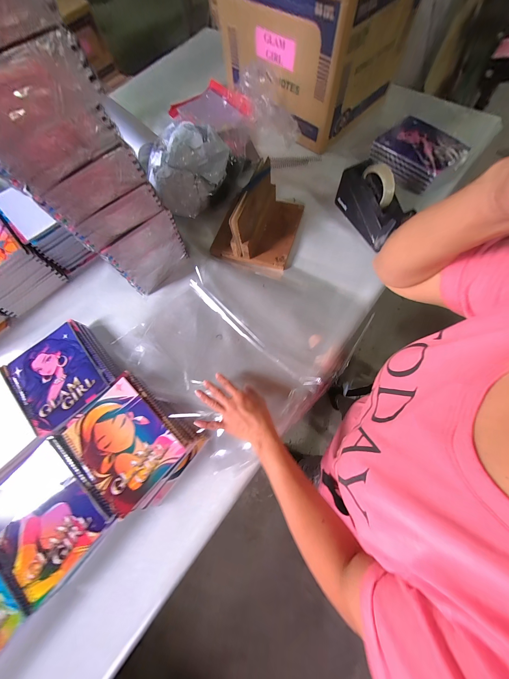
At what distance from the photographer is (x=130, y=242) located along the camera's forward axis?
17.26 inches

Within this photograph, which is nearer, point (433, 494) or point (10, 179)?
point (433, 494)

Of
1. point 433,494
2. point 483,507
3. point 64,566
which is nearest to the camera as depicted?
point 483,507

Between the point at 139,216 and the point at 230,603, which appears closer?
the point at 139,216

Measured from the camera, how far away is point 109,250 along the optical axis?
0.425m

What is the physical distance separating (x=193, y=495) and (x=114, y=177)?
55.8 centimetres

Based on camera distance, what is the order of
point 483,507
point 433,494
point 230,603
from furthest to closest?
point 230,603 > point 433,494 > point 483,507

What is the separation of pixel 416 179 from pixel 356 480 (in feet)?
2.426

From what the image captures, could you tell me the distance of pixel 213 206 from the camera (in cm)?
63.8

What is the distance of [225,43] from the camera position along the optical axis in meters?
0.640

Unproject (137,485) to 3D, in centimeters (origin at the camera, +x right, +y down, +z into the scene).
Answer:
(-20.3, 25.2, 38.8)

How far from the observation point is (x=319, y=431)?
116.3cm

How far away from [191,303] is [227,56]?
76.6cm

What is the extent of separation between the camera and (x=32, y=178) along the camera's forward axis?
0.295 meters

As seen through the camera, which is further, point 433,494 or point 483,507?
point 433,494

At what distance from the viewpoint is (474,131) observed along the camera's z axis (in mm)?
697

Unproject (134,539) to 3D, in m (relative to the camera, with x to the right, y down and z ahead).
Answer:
(-0.214, 0.355, 0.398)

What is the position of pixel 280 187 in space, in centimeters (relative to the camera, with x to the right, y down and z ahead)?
(7.3, -43.1, 63.7)

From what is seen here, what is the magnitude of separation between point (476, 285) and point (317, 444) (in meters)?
1.116

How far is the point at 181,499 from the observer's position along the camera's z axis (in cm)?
41.5

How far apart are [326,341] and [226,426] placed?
0.918 feet

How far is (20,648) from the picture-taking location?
1.124 ft

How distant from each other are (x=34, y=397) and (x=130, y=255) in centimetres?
34.6
